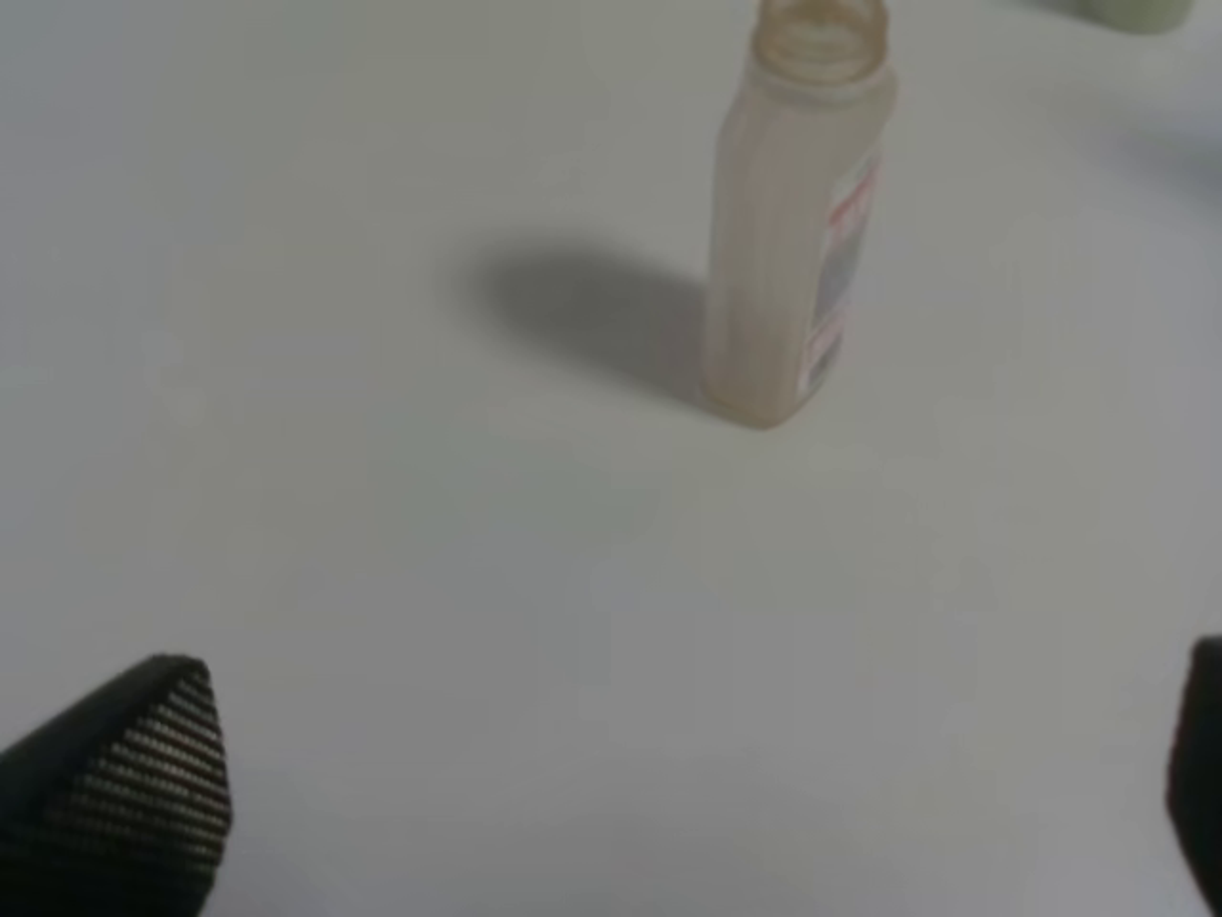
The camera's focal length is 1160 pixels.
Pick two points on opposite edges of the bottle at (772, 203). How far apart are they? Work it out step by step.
True span ~ 4.8 cm
Edge pixels: (712, 190), (867, 224)
Span in the image = sqrt((867 - 712)**2 + (224 - 190)**2) = 159 px
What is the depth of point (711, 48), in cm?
53.1
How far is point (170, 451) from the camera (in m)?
0.39
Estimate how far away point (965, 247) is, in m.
0.45
